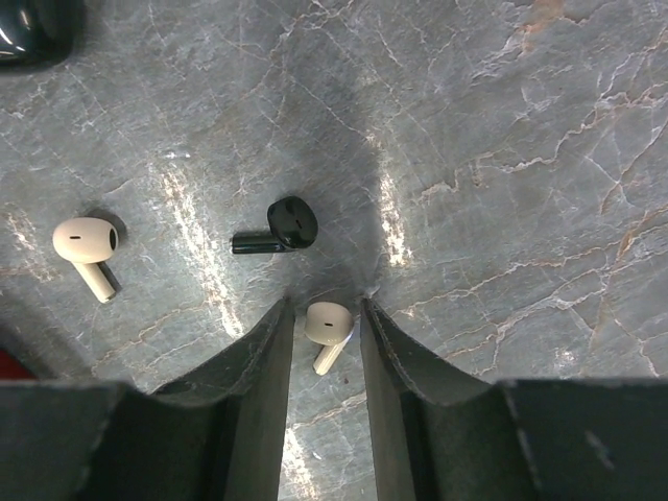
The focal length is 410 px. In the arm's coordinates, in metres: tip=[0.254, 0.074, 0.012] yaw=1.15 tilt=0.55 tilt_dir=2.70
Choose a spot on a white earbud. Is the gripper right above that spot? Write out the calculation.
White earbud: at (330, 323)
Where the gripper would land: (326, 308)
Offset right in the image ≈ 0.002 m
Offset up in the image ≈ -0.004 m
Image right, in the arm's axes = (cos(yaw), sin(yaw)) = (cos(1.15), sin(1.15)) = (0.408, 0.913)
Image up, in the arm's axes = (-sin(yaw), cos(yaw)) = (-0.913, 0.408)
Move = offset right × image right + offset up × image up = 0.002 × (0.408, 0.913) + (-0.004) × (-0.913, 0.408) = (0.004, 0.000) m
New position = tip + move = (0.254, 0.074) + (0.004, 0.000) = (0.258, 0.074) m
Length of the move = √(0.004² + 0.000²) = 0.004 m
Lined up (within 0.02 m)? 0.004 < 0.02, so yes
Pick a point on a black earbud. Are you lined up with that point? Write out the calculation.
Black earbud: at (293, 223)
Where the gripper would land: (326, 308)
Offset right in the image ≈ -0.010 m
Offset up in the image ≈ 0.035 m
Image right, in the arm's axes = (cos(yaw), sin(yaw)) = (cos(1.15), sin(1.15)) = (0.408, 0.913)
Image up, in the arm's axes = (-sin(yaw), cos(yaw)) = (-0.913, 0.408)
Move = offset right × image right + offset up × image up = -0.010 × (0.408, 0.913) + 0.035 × (-0.913, 0.408) = (-0.036, 0.005) m
New position = tip + move = (0.254, 0.074) + (-0.036, 0.005) = (0.218, 0.079) m
Length of the move = √((-0.036)² + 0.005²) = 0.036 m
Lined up (within 0.02 m)? 0.036 ≥ 0.02, so no
